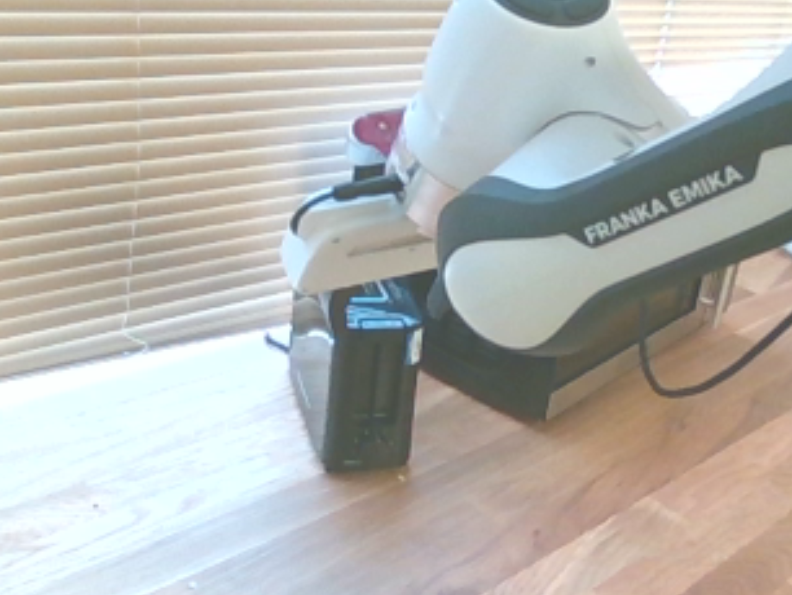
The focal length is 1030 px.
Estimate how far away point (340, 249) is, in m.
0.649
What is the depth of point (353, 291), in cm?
72.2
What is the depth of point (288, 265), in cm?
66.8
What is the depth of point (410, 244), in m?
0.684
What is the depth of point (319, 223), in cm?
63.3
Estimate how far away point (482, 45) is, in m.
0.533
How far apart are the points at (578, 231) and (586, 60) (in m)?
0.114
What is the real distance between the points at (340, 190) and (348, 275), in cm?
7.9
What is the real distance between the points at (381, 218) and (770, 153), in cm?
29.7
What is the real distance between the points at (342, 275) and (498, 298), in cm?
20.5
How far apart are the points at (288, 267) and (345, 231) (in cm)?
5.9
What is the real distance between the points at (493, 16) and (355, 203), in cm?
16.4
